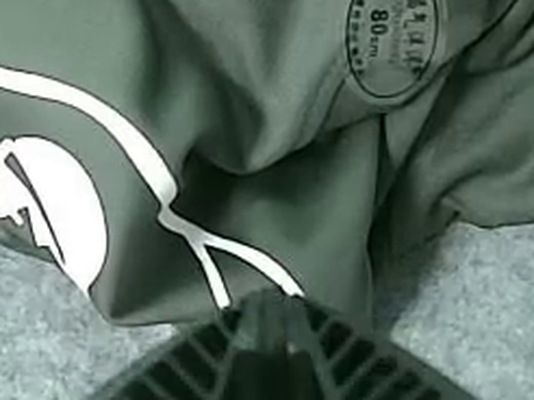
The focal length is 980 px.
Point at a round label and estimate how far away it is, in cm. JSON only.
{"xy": [391, 35], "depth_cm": 22.5}
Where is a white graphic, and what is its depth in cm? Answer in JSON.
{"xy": [44, 188], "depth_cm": 22.4}
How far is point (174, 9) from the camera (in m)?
0.224
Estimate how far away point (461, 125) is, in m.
0.256
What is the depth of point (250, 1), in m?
0.224
